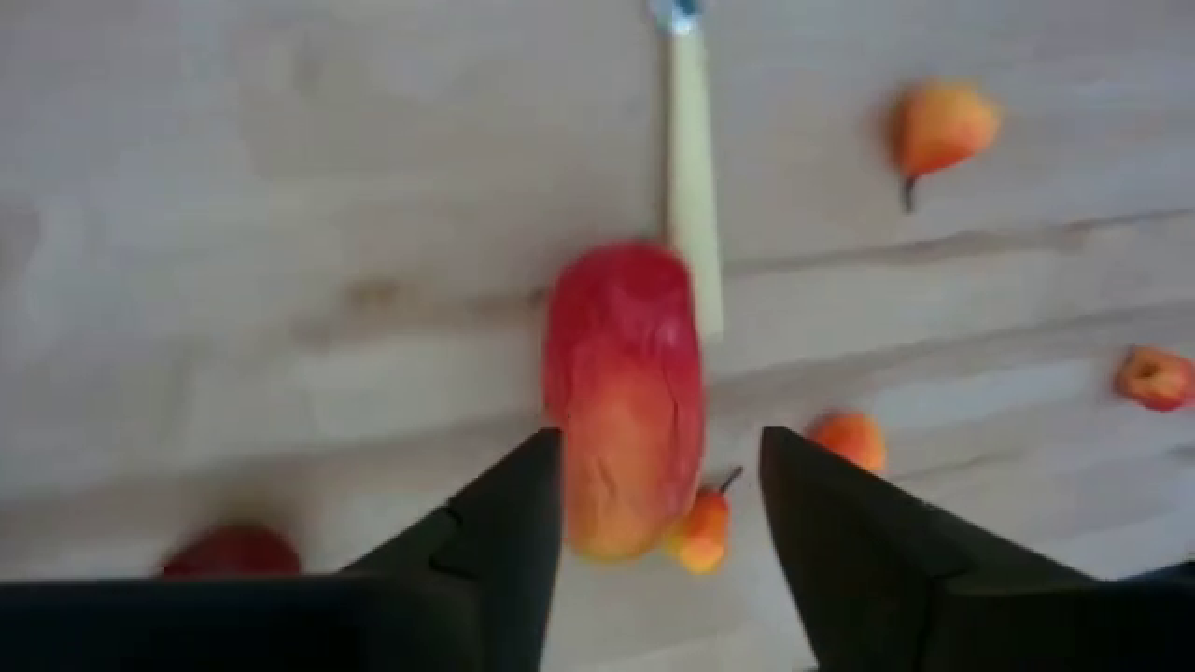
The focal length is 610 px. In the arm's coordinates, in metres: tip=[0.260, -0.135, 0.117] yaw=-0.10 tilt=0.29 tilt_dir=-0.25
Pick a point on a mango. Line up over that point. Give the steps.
Mango: at (628, 391)
Going straight down, the gripper lands at: (556, 302)
Gap right in the image ≈ 0.019 m
Gap up in the image ≈ -0.026 m
Image right, in the arm's axes = (cos(yaw), sin(yaw)) = (cos(-0.10), sin(-0.10)) = (0.995, -0.100)
Image up, in the arm's axes = (-sin(yaw), cos(yaw)) = (0.100, 0.995)
Move = gap right · image right + gap up · image up = 0.019 · (0.995, -0.100) + (-0.026) · (0.100, 0.995) = (0.016, -0.028) m
Target = tip + move = (0.260, -0.135) + (0.016, -0.028) = (0.276, -0.163) m
Distance to move = √(0.016² + (-0.028)²) = 0.032 m
Lined up to begin with (within 0.02 m)? 0.032 ≥ 0.02, so no
